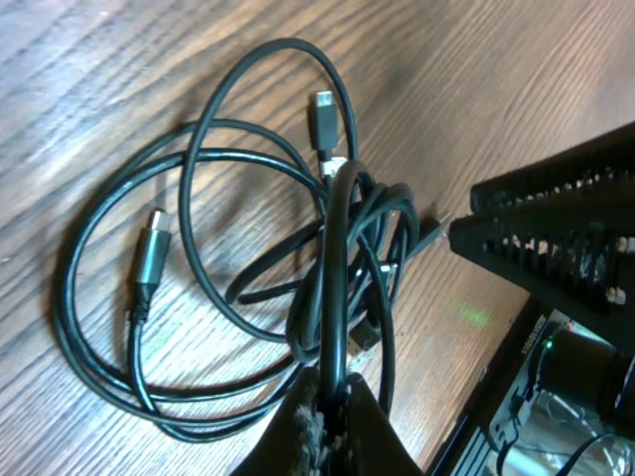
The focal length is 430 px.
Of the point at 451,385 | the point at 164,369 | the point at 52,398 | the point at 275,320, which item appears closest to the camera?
the point at 52,398

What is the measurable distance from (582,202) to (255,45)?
14.1 centimetres

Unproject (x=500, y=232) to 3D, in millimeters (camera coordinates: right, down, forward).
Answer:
(73, -2, 168)

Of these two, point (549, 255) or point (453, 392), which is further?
point (453, 392)

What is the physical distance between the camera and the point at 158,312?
0.18 meters

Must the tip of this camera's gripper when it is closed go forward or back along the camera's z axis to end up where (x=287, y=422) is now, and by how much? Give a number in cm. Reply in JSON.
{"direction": "back", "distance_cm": 2.7}

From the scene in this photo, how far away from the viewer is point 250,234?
0.660 feet

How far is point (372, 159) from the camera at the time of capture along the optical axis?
0.24m

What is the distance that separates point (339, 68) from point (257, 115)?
54mm

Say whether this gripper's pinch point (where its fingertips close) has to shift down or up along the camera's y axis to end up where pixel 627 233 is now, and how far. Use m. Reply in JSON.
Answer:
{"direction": "up", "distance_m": 0.035}

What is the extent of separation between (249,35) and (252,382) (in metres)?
0.16

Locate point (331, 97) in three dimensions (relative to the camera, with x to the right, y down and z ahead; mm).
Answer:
(7, -69, 209)

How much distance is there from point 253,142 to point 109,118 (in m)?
0.06

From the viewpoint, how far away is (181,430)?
7.78 inches

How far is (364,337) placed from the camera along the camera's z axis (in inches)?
9.62

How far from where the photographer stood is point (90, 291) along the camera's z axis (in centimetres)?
16.2

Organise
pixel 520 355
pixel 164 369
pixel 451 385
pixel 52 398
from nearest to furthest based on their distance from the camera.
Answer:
pixel 52 398
pixel 164 369
pixel 451 385
pixel 520 355

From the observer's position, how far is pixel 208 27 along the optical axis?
16.8 centimetres

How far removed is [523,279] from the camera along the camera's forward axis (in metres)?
0.17

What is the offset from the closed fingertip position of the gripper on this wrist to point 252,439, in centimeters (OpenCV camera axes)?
(-3.8, 7.4, 13.5)

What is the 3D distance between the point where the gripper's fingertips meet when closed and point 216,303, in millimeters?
102

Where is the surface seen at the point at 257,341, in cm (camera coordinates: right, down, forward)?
(-3.0, 5.2, 21.8)

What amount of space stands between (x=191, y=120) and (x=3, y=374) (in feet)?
0.36

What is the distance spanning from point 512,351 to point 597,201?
11.97 inches

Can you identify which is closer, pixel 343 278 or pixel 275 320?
pixel 343 278

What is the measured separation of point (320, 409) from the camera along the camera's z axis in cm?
7.8

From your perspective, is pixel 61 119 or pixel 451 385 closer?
pixel 61 119
